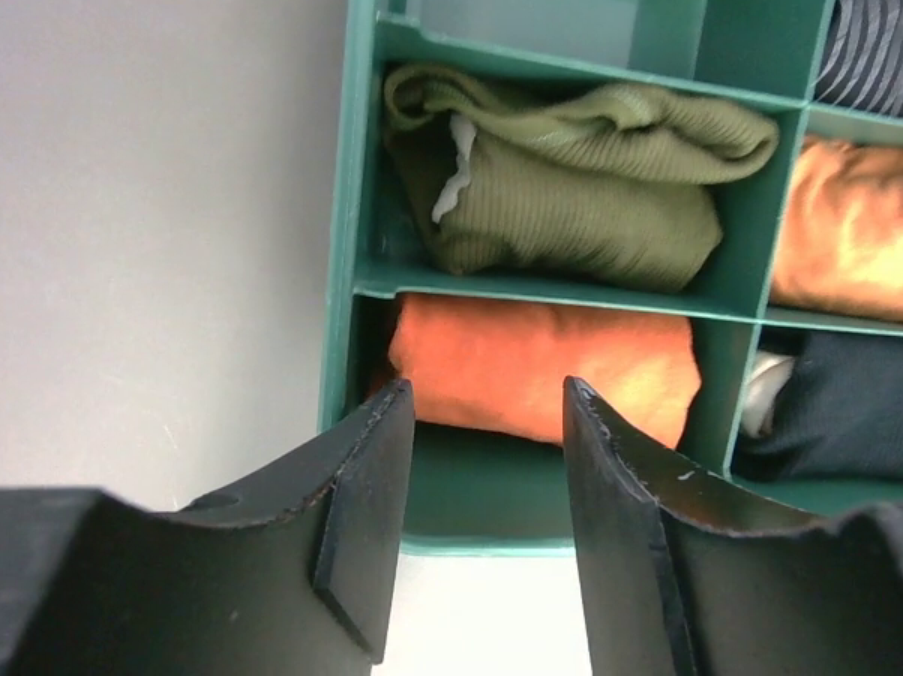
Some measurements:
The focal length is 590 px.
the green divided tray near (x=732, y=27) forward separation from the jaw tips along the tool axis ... 11.3cm
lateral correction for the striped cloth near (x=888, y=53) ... Right
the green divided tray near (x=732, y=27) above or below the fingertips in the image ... Above
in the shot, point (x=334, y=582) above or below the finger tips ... Below
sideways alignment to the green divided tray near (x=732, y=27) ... Right 8.0cm
